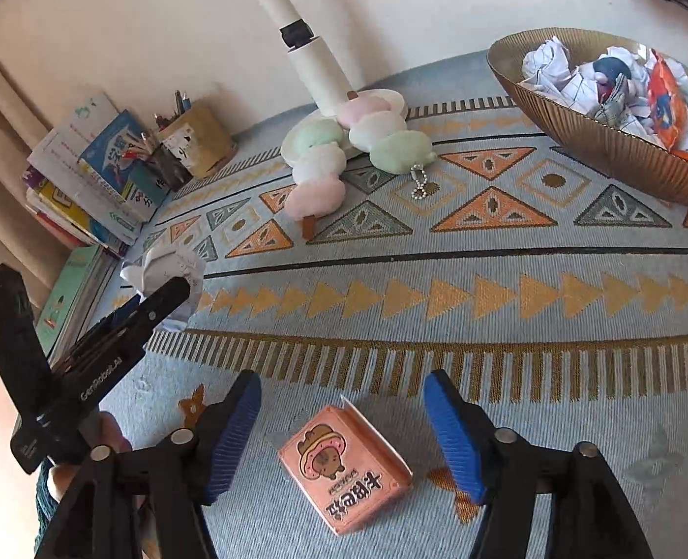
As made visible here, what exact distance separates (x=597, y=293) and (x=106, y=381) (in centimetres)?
26.7

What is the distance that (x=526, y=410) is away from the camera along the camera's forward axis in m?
0.113

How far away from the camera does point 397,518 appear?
0.109 meters

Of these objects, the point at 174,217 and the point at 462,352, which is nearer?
the point at 462,352

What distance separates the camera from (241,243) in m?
0.289

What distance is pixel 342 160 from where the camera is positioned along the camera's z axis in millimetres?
249

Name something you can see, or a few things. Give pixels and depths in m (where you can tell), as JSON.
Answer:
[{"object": "pink snack box", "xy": [344, 474], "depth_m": 0.106}, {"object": "brown bowl", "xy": [583, 131]}]

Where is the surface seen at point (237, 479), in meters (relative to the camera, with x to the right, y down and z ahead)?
(-0.067, 0.125, 0.153)

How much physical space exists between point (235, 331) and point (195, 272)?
2.18 inches

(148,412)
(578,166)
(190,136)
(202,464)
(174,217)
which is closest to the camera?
(202,464)

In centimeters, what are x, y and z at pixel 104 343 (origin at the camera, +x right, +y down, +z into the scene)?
(-13.7, 3.4, 13.0)

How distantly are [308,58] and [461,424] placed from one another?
355 mm

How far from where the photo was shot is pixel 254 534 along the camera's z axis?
12.7cm

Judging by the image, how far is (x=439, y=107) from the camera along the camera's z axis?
0.927 ft

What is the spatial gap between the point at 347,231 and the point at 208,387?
16.1cm

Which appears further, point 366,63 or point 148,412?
point 366,63

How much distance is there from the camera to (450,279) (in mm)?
170

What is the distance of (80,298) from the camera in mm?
413
